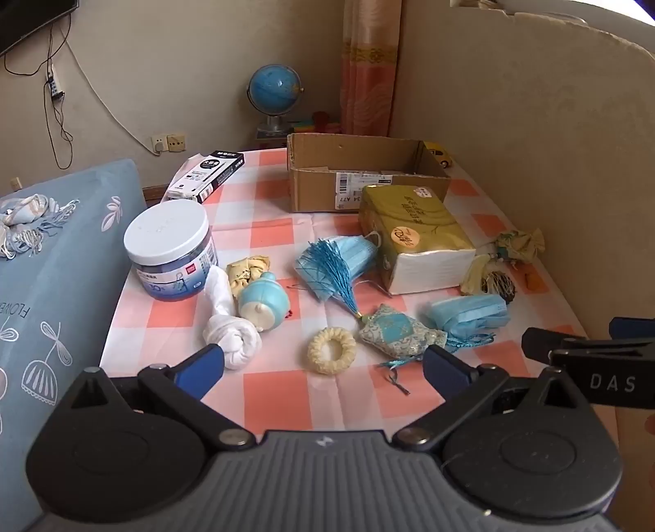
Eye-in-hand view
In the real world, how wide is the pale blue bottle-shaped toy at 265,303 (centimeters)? 4 centimeters
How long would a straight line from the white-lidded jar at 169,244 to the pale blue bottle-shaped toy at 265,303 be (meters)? 0.11 meters
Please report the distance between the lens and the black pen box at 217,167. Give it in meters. 0.48 meters
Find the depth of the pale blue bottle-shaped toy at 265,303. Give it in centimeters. 26 centimeters
